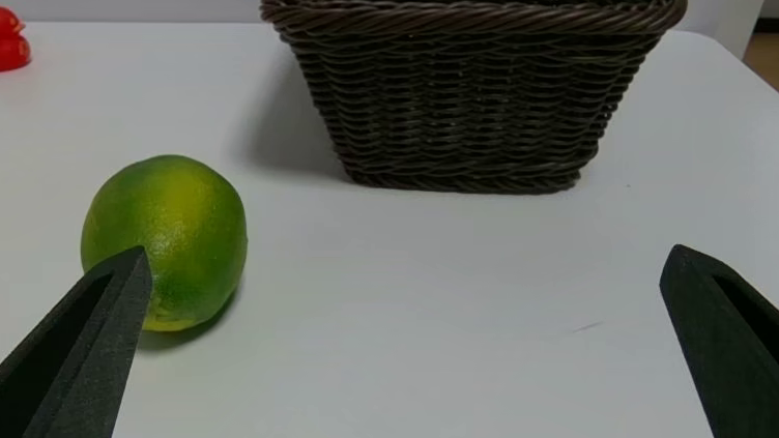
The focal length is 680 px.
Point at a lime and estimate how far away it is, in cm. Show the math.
Location: (166, 241)
Endpoints: (107, 179), (231, 299)
Apparent span = √((231 − 107)² + (299 − 179)²) = 173 px
Actual span ≈ 6.7 cm
Depth = focal length × actual span / apparent span = 680 × 6.7 / 173 = 26.3 cm
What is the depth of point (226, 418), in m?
0.248
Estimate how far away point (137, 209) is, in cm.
24.9
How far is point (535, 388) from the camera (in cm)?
26.1
